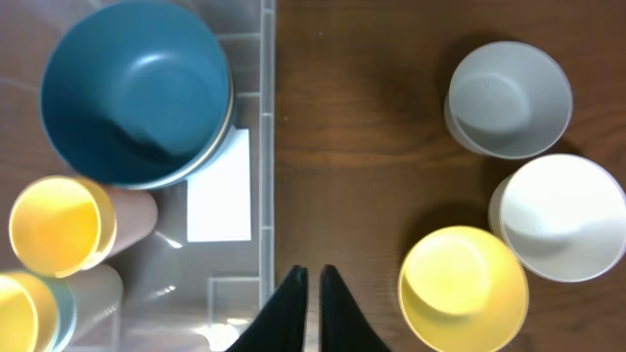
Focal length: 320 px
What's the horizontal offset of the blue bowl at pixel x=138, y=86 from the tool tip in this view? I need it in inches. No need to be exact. 7 in to the left.
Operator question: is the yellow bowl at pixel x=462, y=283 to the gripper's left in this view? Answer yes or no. No.
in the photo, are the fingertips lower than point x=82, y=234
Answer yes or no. Yes.
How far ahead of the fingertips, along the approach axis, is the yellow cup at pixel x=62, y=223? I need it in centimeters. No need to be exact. Approx. 15 cm.
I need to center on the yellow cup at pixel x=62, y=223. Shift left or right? Left.
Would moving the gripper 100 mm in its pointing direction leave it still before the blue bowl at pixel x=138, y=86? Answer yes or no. Yes.
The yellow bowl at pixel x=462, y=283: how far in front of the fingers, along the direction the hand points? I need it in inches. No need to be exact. Approx. 7 in.
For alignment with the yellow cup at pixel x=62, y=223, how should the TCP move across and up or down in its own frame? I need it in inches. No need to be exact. 8 in to the left, then 3 in down.
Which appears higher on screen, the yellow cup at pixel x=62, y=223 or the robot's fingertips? The yellow cup at pixel x=62, y=223.
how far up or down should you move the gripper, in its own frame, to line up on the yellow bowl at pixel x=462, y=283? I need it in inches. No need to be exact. 7 in down.
